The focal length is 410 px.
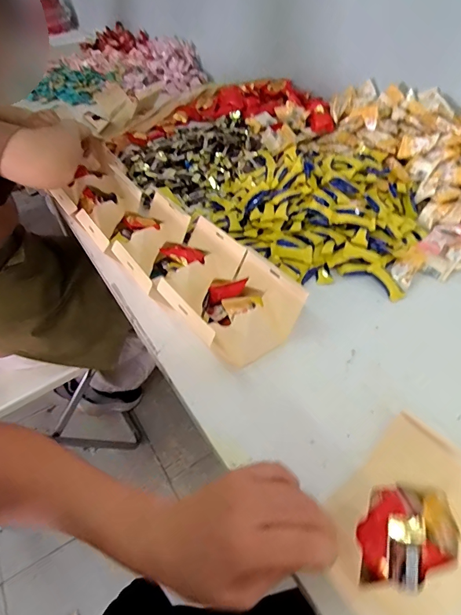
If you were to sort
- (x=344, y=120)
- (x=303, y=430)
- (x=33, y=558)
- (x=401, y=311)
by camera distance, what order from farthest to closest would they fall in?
(x=33, y=558)
(x=344, y=120)
(x=401, y=311)
(x=303, y=430)

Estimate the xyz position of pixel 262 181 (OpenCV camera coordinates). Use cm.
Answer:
(5.9, -23.2, 74.6)

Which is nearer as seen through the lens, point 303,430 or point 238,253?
point 303,430

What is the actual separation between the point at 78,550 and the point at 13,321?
2.045 ft

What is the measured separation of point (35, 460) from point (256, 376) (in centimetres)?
24.9

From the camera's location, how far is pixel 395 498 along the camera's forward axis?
0.33m

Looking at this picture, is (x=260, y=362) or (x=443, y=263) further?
(x=443, y=263)

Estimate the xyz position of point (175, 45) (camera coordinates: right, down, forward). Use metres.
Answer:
(-0.200, -0.959, 1.485)

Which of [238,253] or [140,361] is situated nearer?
[238,253]

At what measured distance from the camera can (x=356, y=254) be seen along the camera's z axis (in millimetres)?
615

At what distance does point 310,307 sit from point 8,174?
474 millimetres

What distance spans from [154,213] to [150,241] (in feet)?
0.29

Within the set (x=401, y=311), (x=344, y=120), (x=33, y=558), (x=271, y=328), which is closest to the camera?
(x=271, y=328)

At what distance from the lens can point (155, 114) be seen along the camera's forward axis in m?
1.17

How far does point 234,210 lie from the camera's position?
0.73 metres

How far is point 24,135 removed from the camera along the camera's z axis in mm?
575

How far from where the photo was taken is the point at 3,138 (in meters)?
0.57

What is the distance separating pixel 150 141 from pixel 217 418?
80.8cm

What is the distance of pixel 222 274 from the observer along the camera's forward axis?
1.954 feet

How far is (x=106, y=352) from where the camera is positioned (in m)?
0.93

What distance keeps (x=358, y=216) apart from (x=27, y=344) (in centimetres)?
67.8

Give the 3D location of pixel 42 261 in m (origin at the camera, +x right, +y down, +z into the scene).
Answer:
(-0.409, -0.100, 0.883)

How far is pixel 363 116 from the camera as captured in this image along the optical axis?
0.82 m
